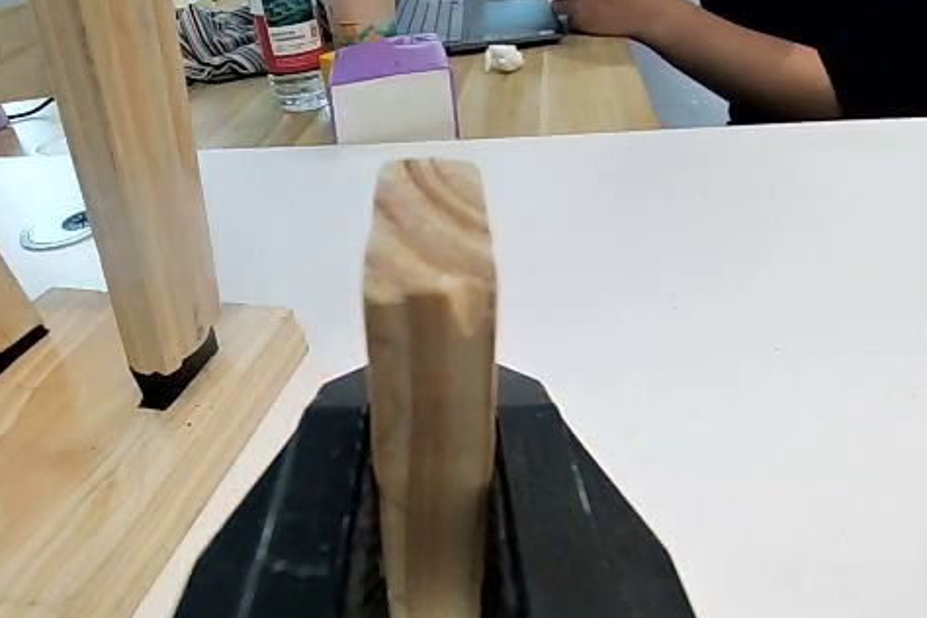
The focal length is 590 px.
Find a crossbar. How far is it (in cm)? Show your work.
Position in the image: (431, 263)
Opposite edges: (378, 484), (489, 484)
Apparent size = 489 - 378 = 111 px
True size ≈ 1.2 cm
Distance = focal length * true size / apparent size = 590 * 1.2 / 111 = 6.4 cm
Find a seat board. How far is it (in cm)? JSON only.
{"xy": [22, 497], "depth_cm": 19.9}
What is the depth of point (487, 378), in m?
0.062
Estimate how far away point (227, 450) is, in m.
0.225
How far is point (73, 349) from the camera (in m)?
0.256
